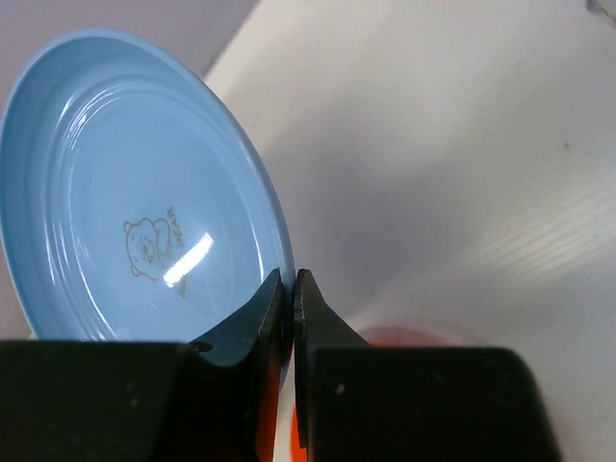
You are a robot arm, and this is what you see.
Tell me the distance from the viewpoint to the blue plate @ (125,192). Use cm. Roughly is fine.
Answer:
19
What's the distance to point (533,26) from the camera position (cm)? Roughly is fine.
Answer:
18
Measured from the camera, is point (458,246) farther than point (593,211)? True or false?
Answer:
True.
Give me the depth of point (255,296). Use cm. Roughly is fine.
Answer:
11
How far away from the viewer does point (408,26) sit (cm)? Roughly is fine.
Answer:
22
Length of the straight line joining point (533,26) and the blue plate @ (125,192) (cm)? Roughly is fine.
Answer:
21
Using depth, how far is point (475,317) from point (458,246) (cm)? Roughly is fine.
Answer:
4
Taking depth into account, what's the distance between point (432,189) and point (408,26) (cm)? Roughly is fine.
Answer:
10
